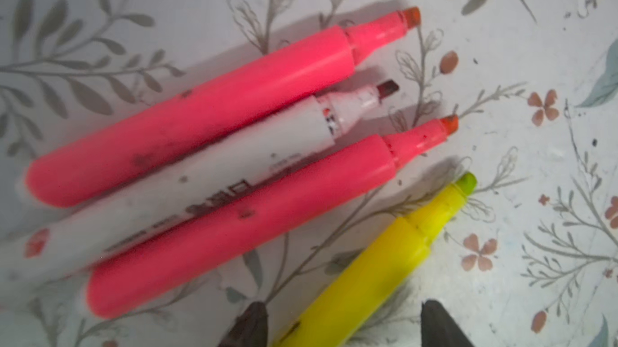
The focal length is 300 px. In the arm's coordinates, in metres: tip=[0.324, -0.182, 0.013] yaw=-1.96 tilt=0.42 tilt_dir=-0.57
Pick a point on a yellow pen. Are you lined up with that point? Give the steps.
Yellow pen: at (362, 284)
Where the gripper would land: (346, 320)
Offset right in the image ≈ 0.005 m
Offset up in the image ≈ 0.013 m
Image right, in the arm's axes = (cos(yaw), sin(yaw)) = (cos(-1.96), sin(-1.96)) = (-0.379, -0.925)
Image up, in the arm's axes = (-sin(yaw), cos(yaw)) = (0.925, -0.379)
Move = offset right × image right + offset up × image up = 0.005 × (-0.379, -0.925) + 0.013 × (0.925, -0.379) = (0.010, -0.010) m
New position = tip + move = (0.324, -0.182) + (0.010, -0.010) = (0.334, -0.192) m
Distance to move = √(0.010² + (-0.010)²) = 0.014 m
Lined up (within 0.02 m)? 0.014 < 0.02, so yes
